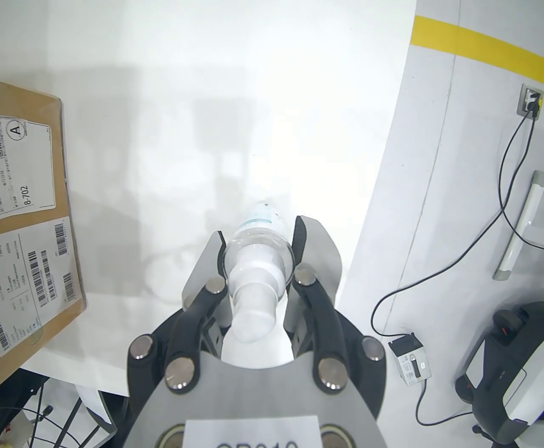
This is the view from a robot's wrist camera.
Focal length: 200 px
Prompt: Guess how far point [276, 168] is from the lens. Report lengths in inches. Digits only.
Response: 7.6

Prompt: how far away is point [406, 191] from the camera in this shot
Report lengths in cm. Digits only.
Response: 75.1

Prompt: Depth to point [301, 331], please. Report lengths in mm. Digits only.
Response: 82

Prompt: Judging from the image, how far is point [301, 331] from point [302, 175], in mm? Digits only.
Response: 145

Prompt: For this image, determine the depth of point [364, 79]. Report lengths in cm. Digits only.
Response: 17.0

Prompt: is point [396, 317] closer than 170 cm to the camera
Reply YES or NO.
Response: YES

